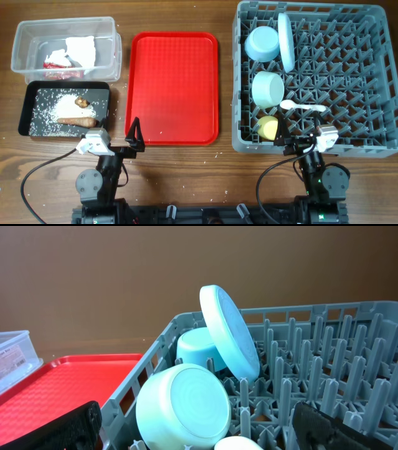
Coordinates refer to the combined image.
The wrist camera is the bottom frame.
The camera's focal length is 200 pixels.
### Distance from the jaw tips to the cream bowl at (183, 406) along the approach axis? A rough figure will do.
About 4 inches

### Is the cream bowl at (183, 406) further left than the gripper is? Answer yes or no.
Yes

